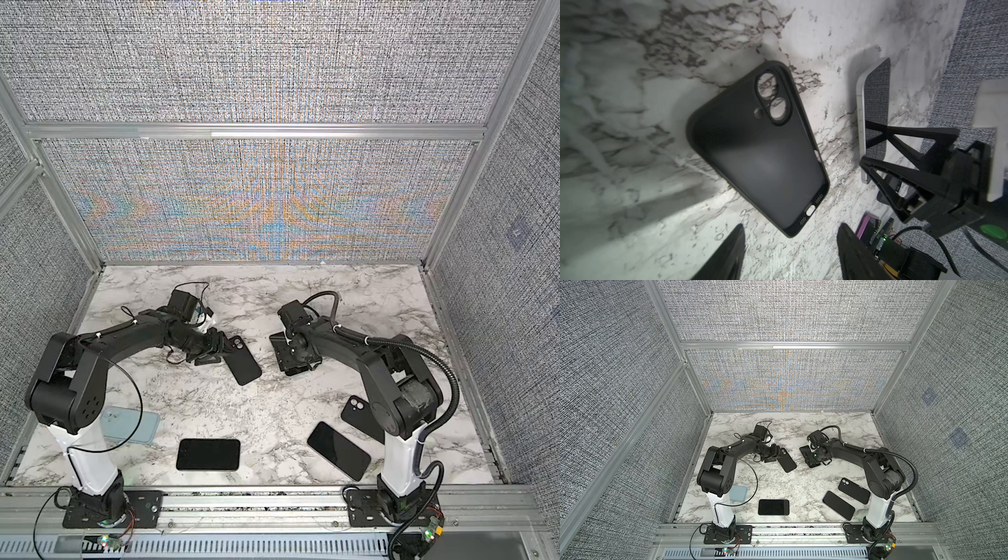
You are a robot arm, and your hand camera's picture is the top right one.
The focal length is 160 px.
> For a 4 cm opening, is the case @ (758, 150) narrow enough?
No.
